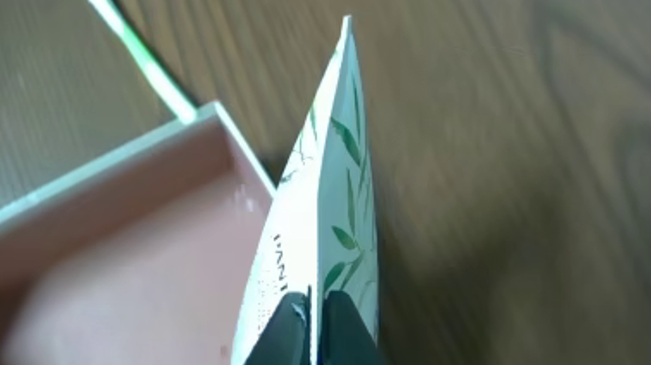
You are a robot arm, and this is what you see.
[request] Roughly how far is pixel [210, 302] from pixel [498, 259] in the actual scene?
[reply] 0.157 m
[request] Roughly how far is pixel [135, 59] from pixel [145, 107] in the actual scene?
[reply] 0.032 m
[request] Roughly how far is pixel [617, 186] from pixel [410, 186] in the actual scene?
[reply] 0.122 m
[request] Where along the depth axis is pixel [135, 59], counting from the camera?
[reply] 0.325 m
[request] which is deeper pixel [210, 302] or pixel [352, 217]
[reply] Pixel [210, 302]
